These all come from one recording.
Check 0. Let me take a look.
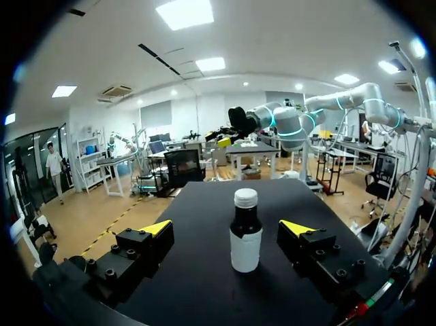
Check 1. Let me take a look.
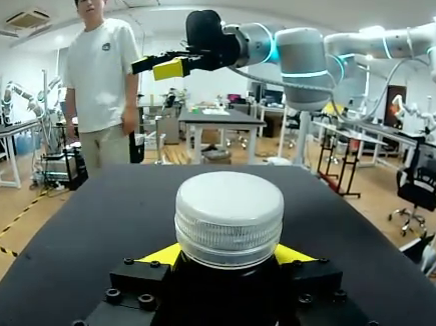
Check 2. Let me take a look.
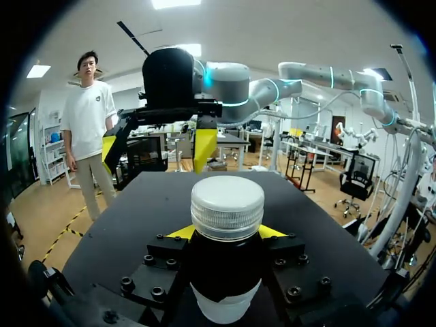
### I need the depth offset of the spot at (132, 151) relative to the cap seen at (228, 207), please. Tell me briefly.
1.52 m behind.

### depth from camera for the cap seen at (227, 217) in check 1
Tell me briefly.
I'd estimate 0.06 m.

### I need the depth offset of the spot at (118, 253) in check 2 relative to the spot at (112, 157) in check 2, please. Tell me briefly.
It's 0.08 m farther away.

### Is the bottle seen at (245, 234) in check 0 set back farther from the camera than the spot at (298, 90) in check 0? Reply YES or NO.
NO

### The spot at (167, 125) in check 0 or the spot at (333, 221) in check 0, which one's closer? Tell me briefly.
The closer one is the spot at (333, 221) in check 0.

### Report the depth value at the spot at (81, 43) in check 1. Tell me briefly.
0.81 m.

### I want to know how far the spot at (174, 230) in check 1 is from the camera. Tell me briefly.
It's about 0.36 m away.

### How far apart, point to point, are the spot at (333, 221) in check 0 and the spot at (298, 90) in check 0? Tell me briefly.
roughly 4.67 m

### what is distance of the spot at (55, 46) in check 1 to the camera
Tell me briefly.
About 3.27 m from the camera.

